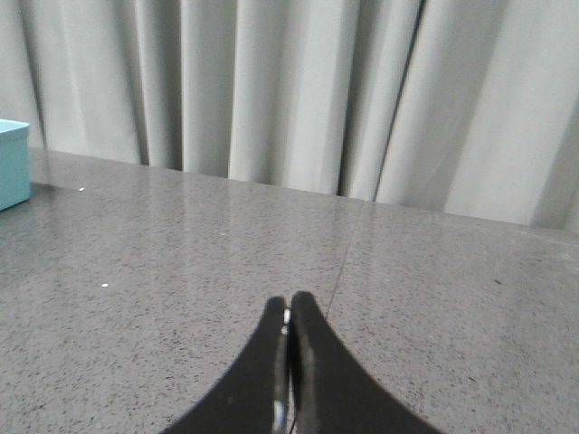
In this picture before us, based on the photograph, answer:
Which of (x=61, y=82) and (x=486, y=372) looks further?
(x=61, y=82)

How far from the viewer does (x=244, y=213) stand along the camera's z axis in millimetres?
614

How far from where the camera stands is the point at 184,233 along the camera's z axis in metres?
0.55

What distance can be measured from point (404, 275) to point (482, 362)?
0.14m

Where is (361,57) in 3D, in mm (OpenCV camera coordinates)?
(108, -215, 646)

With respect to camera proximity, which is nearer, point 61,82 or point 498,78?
point 498,78

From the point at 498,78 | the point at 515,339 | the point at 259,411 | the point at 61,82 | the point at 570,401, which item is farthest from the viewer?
the point at 61,82

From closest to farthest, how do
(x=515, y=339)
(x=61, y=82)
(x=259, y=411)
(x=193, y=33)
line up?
(x=259, y=411)
(x=515, y=339)
(x=193, y=33)
(x=61, y=82)

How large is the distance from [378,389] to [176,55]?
29.34 inches

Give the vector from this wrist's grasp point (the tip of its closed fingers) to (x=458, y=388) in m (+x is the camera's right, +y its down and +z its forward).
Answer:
(0.127, 0.106, 0.224)

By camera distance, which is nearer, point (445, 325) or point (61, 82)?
point (445, 325)

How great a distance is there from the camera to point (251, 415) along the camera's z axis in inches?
2.55

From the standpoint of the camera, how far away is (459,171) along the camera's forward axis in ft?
2.20

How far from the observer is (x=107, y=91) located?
0.76m

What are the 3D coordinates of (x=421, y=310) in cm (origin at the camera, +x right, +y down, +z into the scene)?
(12.9, 10.0, 43.0)

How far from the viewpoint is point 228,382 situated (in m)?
0.07

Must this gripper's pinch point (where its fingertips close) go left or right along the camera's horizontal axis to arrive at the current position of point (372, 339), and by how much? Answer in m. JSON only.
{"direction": "right", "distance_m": 0.071}

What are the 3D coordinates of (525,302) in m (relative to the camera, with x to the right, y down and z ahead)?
(0.243, 0.098, 0.458)

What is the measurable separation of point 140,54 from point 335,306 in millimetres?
521

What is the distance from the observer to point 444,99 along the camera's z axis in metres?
0.63

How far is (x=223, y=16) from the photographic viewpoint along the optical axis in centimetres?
68.8

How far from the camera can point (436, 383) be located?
0.34 meters

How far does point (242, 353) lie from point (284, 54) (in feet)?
2.12

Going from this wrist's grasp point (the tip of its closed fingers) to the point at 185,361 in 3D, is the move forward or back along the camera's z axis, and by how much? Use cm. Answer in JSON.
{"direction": "forward", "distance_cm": 23.1}

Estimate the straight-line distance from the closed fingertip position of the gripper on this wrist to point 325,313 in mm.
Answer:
309

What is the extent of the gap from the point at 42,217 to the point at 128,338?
0.28 m

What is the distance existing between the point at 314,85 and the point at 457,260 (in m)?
0.32
